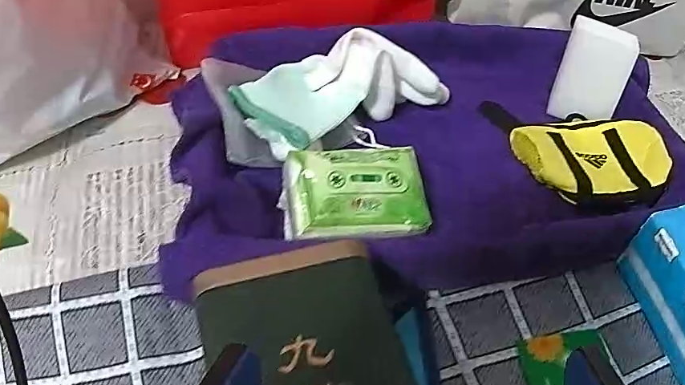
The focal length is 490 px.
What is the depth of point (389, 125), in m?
0.341
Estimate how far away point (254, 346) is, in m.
0.178
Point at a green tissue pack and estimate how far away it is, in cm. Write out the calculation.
Location: (338, 192)
Edges: (284, 195), (423, 190)
Size in the image = √((423 − 284)² + (195 − 190)²) = 139 px
Physical size ≈ 7.6 cm
Depth = focal length × physical size ÷ size in the image = 490 × 7.6 ÷ 139 = 26.8 cm
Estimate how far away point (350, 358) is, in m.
0.182
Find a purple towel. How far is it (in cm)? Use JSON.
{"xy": [502, 246], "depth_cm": 25.3}
